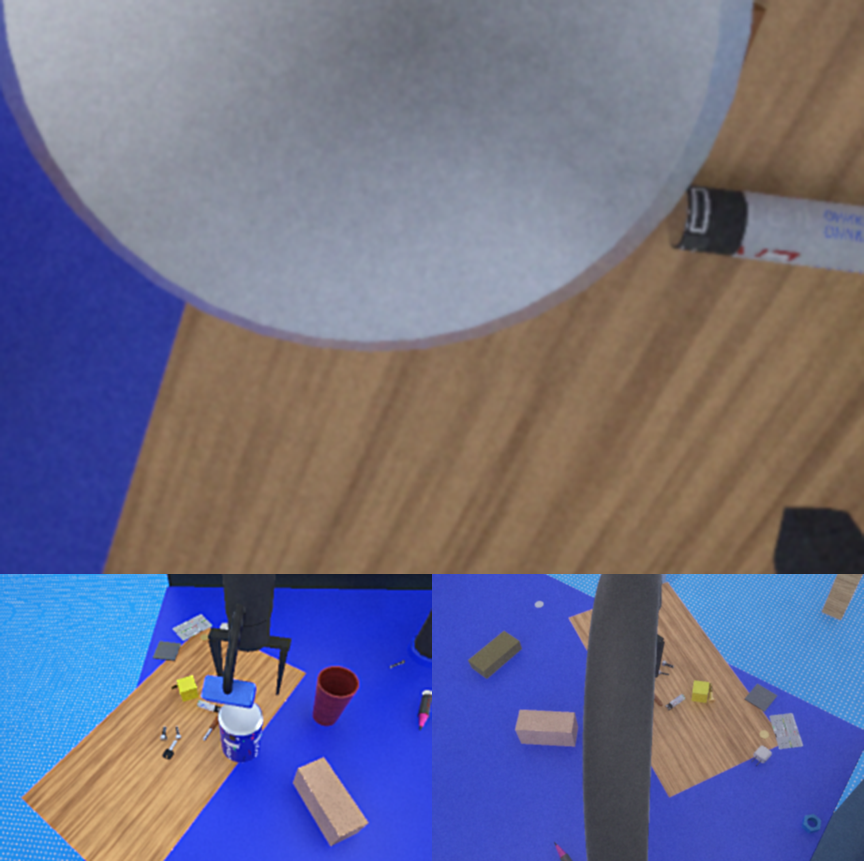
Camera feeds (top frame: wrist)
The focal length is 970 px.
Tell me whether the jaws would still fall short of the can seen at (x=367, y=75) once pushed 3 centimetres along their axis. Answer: No.
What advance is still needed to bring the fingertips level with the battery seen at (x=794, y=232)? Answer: 11.1 centimetres.
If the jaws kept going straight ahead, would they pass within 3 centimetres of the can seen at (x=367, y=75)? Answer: No.
